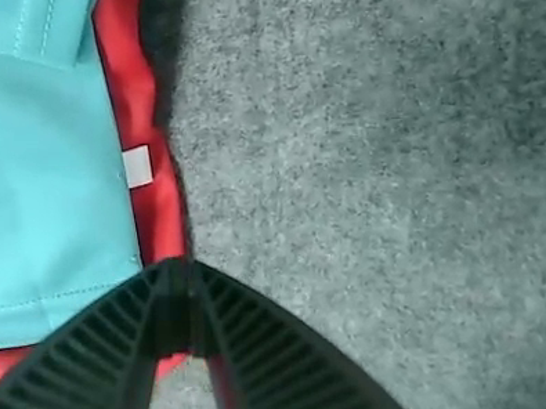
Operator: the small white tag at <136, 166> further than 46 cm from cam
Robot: no
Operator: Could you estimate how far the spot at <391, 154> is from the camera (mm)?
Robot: I'd estimate 213 mm.
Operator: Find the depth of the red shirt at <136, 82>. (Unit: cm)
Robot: It's 20.1 cm away.
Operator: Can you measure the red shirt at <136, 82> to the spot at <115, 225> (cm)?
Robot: approx 4.9 cm
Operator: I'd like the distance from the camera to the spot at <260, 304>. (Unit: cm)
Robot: Depth: 11.6 cm.
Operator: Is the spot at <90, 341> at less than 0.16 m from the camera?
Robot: yes
